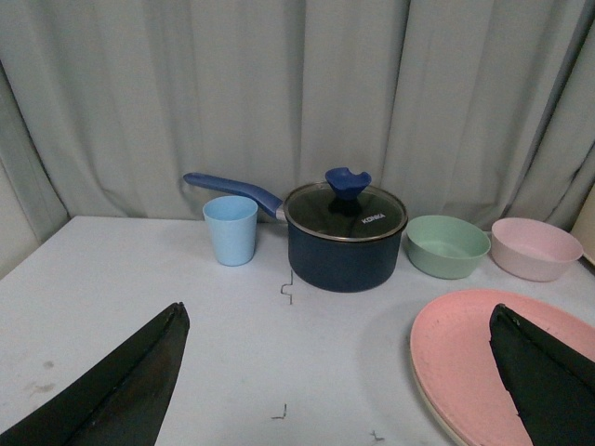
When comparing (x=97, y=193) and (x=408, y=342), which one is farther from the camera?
(x=97, y=193)

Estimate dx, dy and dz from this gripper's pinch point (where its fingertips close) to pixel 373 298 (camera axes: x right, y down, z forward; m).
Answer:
(0.092, 0.073, 0.394)

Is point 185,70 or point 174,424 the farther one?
point 185,70

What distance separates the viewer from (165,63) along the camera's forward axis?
1.623ft

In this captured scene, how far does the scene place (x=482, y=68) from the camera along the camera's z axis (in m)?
0.491

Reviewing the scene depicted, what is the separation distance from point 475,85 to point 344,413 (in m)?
0.448

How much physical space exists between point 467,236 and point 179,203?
47.3cm

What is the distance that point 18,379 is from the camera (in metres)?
0.379

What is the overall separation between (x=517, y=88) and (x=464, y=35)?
0.386 ft

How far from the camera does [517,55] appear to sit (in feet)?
1.574

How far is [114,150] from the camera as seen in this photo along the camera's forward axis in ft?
1.886

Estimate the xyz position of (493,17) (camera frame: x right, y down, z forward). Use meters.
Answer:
(0.243, -0.262, 0.455)

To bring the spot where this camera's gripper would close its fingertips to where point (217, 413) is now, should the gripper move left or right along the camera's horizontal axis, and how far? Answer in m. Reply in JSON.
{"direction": "left", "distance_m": 0.085}

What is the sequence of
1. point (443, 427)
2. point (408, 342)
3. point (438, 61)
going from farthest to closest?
point (438, 61) → point (408, 342) → point (443, 427)

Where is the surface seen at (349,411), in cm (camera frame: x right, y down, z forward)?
(4.9, 17.5, 35.2)

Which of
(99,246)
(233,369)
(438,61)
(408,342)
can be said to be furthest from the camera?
(99,246)

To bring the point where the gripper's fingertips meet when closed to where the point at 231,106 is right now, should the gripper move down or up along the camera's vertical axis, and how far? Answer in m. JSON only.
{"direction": "up", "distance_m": 0.192}

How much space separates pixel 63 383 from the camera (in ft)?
1.237

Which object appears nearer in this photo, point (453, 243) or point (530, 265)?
point (530, 265)

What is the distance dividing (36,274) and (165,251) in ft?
0.586

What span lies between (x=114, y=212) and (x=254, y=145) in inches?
11.54

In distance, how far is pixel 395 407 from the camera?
355 millimetres

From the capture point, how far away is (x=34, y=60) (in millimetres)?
487

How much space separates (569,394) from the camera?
0.074 metres

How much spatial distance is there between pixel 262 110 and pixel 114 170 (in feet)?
0.879

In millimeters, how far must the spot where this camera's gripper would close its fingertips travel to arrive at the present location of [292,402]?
298

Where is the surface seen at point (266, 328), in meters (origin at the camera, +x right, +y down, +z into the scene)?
(-0.037, 0.120, 0.444)
